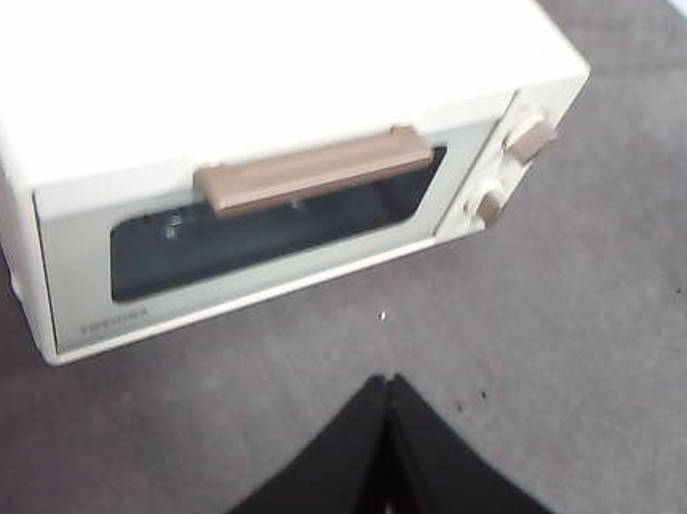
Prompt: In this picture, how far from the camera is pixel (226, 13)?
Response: The depth is 42 cm.

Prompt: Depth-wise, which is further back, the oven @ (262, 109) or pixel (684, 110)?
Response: The farther one is pixel (684, 110).

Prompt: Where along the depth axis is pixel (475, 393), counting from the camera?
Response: 55 cm, roughly.

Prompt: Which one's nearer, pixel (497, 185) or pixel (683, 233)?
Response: Looks like pixel (497, 185).

